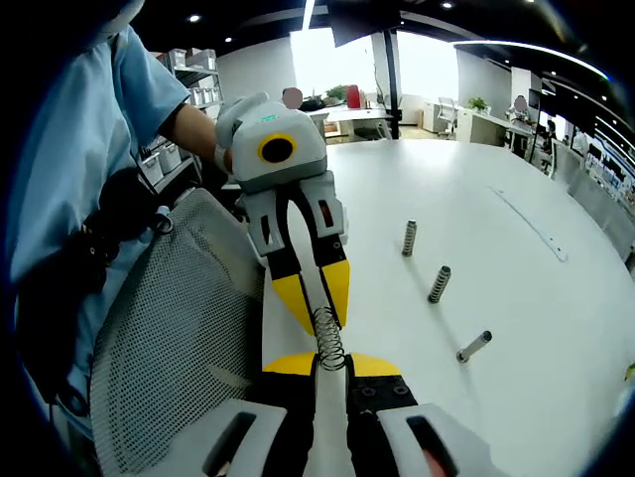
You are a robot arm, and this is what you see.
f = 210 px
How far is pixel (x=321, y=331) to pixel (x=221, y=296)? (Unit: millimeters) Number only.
177

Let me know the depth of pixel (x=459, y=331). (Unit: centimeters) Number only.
20.5

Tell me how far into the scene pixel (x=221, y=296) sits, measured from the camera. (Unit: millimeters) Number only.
250

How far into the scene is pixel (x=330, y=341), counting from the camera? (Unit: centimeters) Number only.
12.4

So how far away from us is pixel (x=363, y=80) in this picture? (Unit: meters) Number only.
3.028

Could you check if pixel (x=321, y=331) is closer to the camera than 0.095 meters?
No

